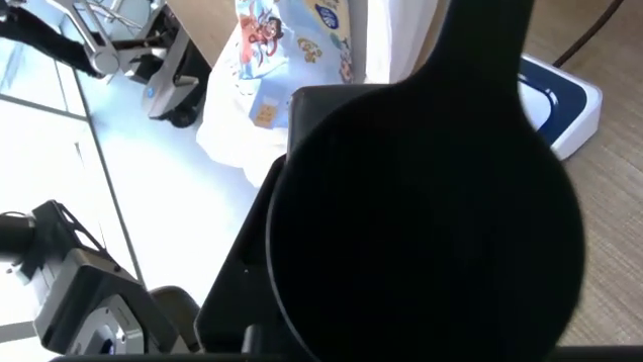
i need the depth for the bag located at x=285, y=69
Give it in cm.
27.2 cm
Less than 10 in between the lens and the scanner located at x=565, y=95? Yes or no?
yes
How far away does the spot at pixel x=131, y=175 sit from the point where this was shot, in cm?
207.0 cm
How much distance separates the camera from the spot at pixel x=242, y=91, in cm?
29.0 cm
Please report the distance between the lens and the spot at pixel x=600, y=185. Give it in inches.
8.8 in
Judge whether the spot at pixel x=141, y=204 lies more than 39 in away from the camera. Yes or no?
yes
